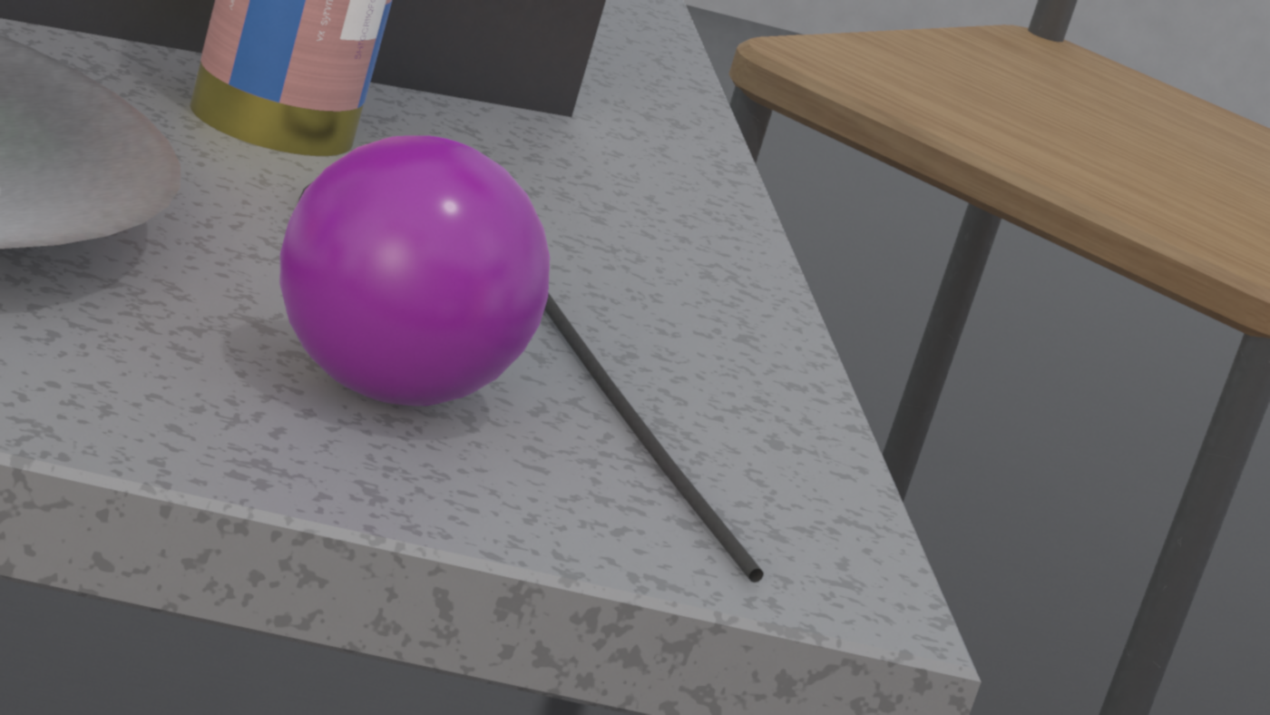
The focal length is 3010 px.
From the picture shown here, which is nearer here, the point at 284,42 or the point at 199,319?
the point at 199,319

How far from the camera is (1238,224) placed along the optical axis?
1859mm

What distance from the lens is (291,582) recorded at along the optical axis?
26.51 inches

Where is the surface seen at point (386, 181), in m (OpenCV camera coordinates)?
(-0.059, -0.042, 0.718)

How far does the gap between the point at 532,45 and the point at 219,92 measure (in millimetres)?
149

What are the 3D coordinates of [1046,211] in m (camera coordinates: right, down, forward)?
(0.247, -0.087, 1.804)

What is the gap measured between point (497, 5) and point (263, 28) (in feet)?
0.441

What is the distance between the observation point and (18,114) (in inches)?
33.04

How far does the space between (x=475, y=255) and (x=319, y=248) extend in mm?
38

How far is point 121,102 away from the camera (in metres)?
0.845

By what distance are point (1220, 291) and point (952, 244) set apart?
163.6cm

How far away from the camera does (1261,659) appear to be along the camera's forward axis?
97.50 inches

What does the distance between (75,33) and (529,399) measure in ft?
0.881

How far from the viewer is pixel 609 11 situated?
3.968 ft

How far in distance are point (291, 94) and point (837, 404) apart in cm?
19.5

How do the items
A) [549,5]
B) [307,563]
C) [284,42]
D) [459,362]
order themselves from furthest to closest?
[549,5], [284,42], [459,362], [307,563]

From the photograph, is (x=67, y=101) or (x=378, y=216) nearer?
(x=378, y=216)

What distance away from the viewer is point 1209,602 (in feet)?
8.408

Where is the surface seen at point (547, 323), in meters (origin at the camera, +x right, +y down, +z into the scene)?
(-0.024, -0.009, 0.839)

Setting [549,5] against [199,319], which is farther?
[549,5]

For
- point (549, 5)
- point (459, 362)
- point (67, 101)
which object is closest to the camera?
point (459, 362)

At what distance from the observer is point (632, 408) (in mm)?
784

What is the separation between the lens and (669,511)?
0.736 metres
